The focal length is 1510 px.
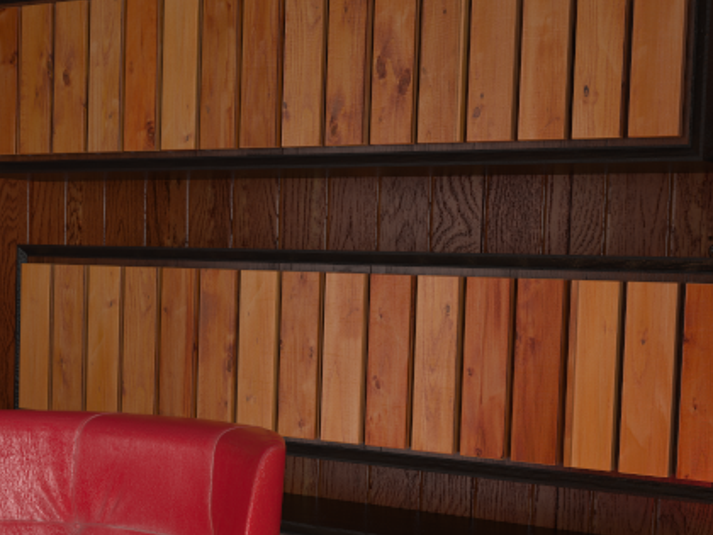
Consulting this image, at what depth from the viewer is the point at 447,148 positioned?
2.69m

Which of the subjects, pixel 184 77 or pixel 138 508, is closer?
pixel 138 508

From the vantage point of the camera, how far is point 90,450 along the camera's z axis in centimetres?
210

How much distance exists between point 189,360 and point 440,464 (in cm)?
56

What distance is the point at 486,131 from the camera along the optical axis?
263 cm

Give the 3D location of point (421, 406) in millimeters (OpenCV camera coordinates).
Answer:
(114, 246, 2679)

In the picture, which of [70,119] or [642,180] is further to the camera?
[70,119]

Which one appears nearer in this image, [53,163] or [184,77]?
[184,77]

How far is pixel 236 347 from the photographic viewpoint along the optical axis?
2895 mm

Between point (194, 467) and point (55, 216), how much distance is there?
1.64 m

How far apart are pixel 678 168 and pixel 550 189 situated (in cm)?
30

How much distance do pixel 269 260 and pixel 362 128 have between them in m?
0.32

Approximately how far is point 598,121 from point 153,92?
3.01 ft

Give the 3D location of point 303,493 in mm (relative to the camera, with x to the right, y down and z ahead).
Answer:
(-112, 477, 3171)

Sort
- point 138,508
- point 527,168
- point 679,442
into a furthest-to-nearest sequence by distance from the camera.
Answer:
point 527,168 → point 679,442 → point 138,508

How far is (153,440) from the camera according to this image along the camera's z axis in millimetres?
2050

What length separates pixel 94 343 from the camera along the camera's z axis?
3.05 meters

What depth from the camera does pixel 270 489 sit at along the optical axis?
1.84 metres

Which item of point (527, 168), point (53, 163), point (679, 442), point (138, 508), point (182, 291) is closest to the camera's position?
point (138, 508)

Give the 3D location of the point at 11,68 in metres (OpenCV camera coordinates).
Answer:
(-0.73, -0.42, 3.17)

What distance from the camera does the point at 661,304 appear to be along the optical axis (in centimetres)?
247

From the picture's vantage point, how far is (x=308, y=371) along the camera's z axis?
2.80m

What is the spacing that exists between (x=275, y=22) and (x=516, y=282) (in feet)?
2.22
